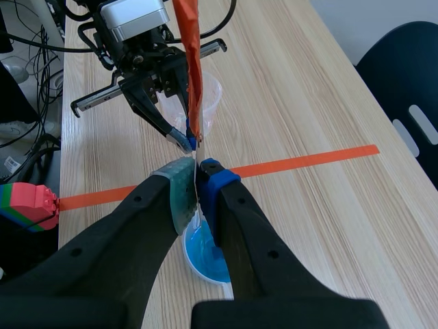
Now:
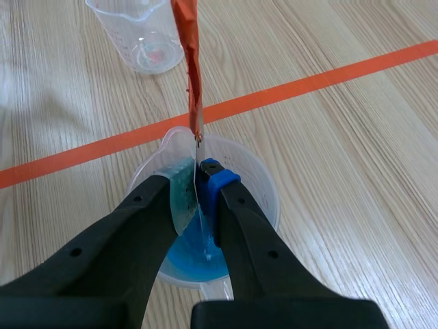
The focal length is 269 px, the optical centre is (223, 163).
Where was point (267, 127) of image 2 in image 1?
[261, 190]
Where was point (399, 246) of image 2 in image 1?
[333, 278]
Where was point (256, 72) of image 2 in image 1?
[257, 150]
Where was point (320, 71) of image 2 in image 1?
[299, 155]
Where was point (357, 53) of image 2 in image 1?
[324, 146]
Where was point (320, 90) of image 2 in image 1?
[297, 169]
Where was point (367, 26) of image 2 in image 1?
[333, 127]
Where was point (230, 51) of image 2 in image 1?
[241, 131]
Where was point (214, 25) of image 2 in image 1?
[232, 109]
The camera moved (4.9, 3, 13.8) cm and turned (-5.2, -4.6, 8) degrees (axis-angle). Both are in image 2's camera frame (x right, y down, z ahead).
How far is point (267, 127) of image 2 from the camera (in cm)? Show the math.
Same point in image 1: (261, 190)
Lens distortion: small
With the camera's turn undone = (261, 190) rotated by (5.2, 4.6, -8) degrees = (285, 159)
Parallax in y = 159 − 127 = 32 px
Pixels from centre = 159 − 163 = -4 px
Depth = (focal length × move down − pixels from centre × move ahead) / parallax = (269 × 3 − (-4) × 13.8) / 32 = (807 − (-55.2)) / 32 = 862.2 / 32 = 26.9 cm
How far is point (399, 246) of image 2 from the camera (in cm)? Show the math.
Same point in image 1: (333, 278)
Lens distortion: small
With the camera's turn undone = (333, 278) rotated by (5.2, 4.6, -8) degrees = (369, 236)
Parallax in x = 369 − 399 = -30 px
Pixels from centre = 369 − 223 = 146 px
Depth = (focal length × move right − pixels from centre × move ahead) / parallax = (269 × 4.9 − 146 × 13.8) / (-30) = (1318.1 − 2014.8) / (-30) = -696.7 / (-30) = 23.2 cm
